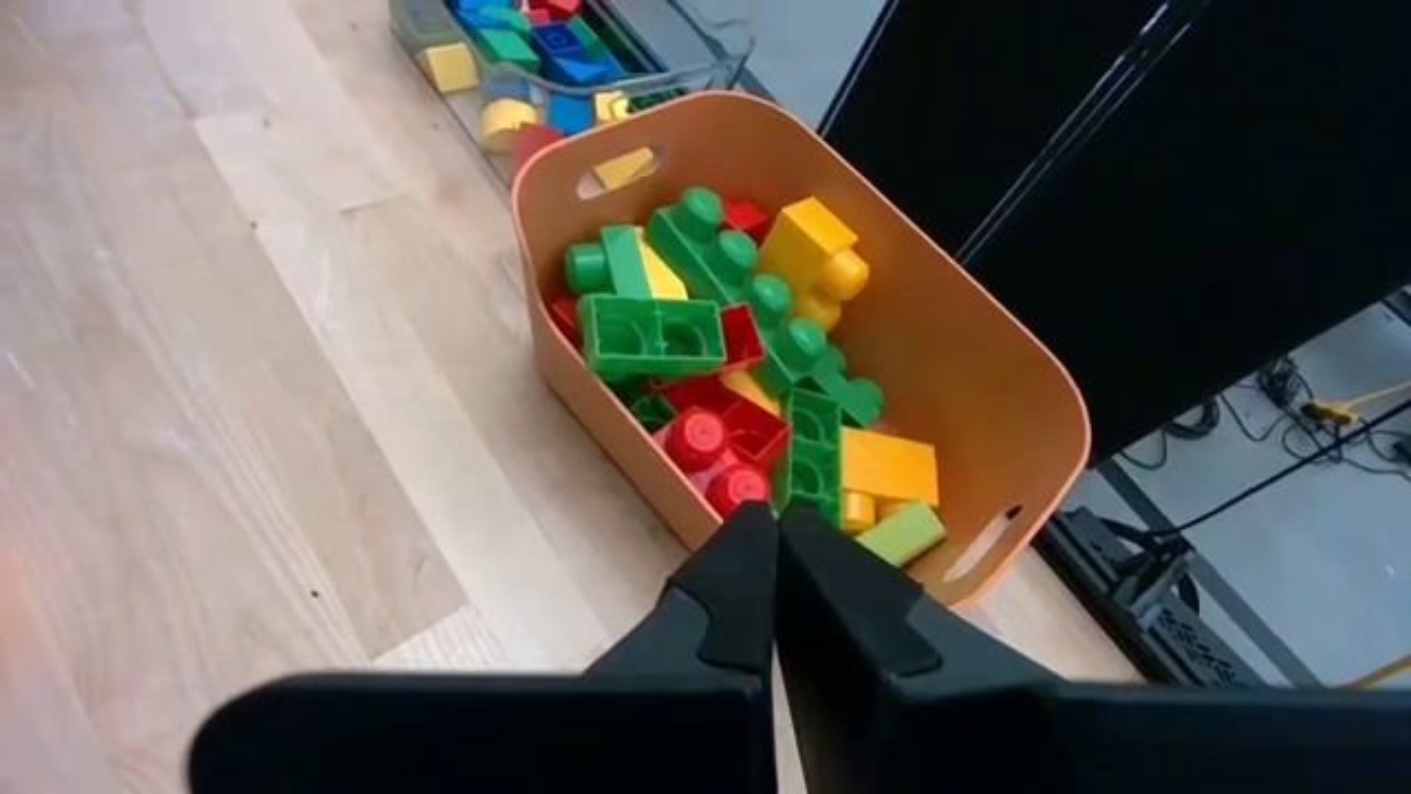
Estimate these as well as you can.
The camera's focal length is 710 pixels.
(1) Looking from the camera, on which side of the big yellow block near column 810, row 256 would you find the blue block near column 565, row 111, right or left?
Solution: left
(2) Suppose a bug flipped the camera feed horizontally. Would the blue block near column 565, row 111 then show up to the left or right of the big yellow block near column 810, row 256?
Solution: right
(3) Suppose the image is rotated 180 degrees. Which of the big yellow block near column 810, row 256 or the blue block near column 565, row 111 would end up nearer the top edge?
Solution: the big yellow block
